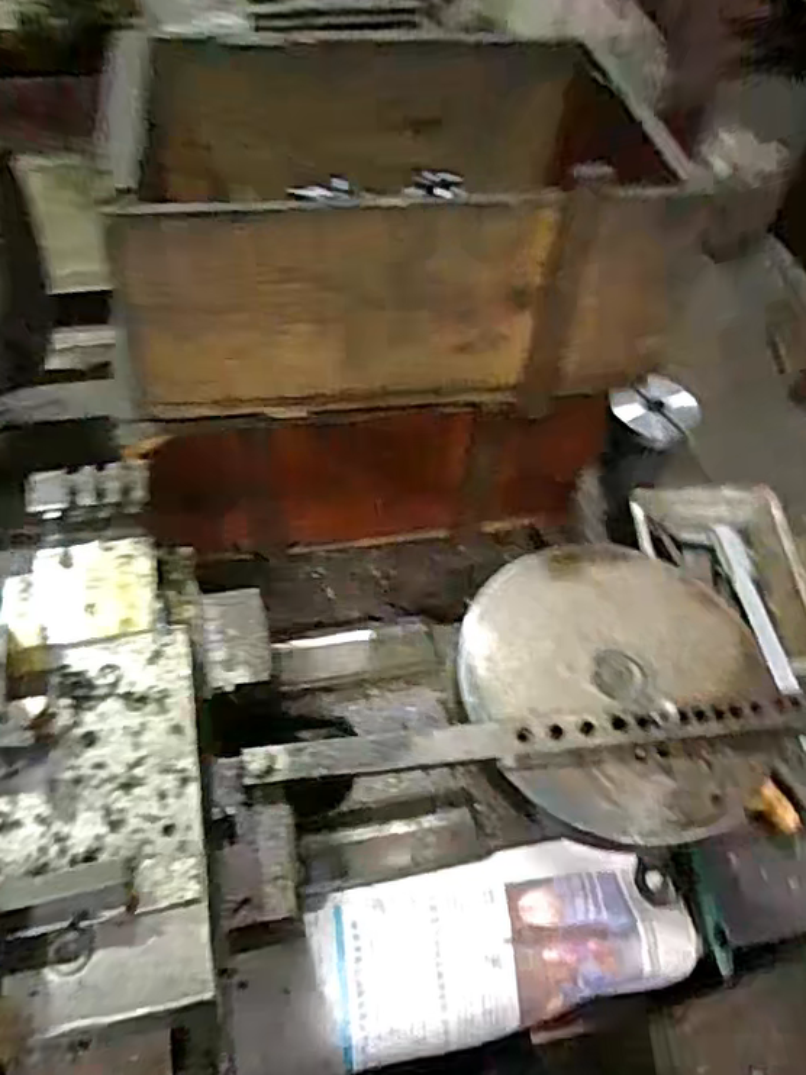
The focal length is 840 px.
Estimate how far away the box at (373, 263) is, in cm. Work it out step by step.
Opposite edges: (106, 225), (701, 225)
Physical size ≈ 41.8 cm
Apparent size = 701 − 106 = 595 px
Depth = focal length × physical size ÷ apparent size = 840 × 41.8 ÷ 595 = 59.0 cm
